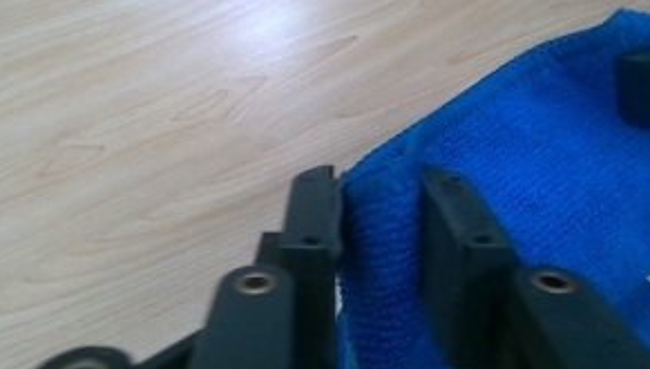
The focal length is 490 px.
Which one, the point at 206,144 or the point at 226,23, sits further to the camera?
the point at 226,23

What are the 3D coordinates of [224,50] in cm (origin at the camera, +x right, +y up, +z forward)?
(-6.3, 8.4, 30.1)

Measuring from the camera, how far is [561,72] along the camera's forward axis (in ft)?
0.444

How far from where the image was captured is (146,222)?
225 mm

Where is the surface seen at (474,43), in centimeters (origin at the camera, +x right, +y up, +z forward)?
(10.2, 9.6, 32.7)

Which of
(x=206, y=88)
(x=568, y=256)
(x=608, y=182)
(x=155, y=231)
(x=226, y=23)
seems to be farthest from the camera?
(x=226, y=23)

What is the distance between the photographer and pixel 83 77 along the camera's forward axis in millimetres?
277

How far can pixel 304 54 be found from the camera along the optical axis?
0.306 m

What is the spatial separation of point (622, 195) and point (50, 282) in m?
0.213

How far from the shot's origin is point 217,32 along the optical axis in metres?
0.311

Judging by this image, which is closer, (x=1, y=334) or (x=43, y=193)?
(x=1, y=334)

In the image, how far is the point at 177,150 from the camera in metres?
0.251

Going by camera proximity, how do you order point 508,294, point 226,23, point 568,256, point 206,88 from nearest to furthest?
point 508,294, point 568,256, point 206,88, point 226,23

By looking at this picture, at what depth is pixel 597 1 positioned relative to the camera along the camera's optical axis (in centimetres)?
37.5

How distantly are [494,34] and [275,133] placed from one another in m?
0.179

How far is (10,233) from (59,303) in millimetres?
44

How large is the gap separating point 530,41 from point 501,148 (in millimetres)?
260

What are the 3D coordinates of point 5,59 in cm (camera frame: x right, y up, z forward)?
(-18.7, 7.3, 28.1)

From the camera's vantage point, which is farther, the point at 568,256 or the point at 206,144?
the point at 206,144

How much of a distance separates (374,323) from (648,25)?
0.108 meters

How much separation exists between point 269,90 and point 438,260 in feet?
0.717

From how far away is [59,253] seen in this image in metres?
0.211

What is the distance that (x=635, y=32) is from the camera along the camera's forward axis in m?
0.127
